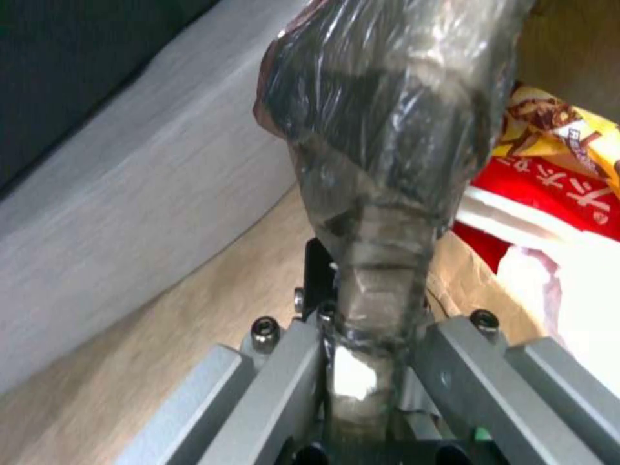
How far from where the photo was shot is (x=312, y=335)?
0.085 metres

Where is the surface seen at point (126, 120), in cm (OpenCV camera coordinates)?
(-11.5, -5.4, 19.8)

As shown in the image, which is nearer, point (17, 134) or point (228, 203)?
point (17, 134)

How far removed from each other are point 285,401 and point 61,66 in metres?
0.185

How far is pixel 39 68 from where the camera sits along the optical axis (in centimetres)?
16.0

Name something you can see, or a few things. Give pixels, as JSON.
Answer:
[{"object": "wrapper", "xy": [549, 187]}]

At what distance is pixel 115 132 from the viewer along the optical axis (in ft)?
0.645

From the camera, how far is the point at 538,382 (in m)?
0.074

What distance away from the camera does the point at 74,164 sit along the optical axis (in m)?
0.190

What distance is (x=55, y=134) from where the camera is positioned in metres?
0.179

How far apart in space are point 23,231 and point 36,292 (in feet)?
0.167

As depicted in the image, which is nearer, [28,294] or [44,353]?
[28,294]

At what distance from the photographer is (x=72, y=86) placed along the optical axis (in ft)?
0.568

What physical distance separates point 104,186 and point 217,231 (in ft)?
0.395

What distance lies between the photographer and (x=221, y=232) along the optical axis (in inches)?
12.33

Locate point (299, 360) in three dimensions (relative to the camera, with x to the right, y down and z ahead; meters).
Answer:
(-0.002, 0.023, 0.078)

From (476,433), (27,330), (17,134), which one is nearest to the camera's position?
(476,433)

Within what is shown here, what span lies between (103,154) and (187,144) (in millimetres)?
51
